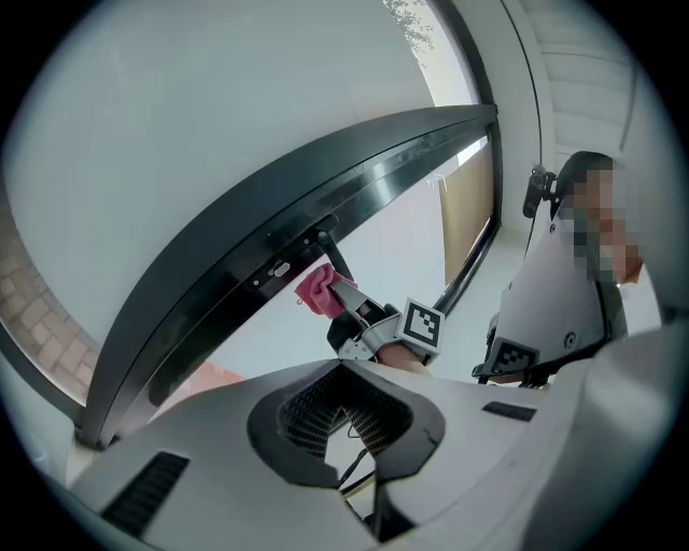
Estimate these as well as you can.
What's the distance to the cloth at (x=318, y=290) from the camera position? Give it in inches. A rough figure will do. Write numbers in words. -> Eleven inches.
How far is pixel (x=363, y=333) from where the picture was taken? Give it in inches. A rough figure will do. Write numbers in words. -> Nine inches.
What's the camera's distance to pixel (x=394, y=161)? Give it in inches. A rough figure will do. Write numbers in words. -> Twelve inches.
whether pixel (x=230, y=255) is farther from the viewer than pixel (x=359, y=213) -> Nope.
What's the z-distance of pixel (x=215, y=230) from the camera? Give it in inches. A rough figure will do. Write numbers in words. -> Seven inches.
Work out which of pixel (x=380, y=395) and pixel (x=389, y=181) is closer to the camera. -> Pixel (x=380, y=395).
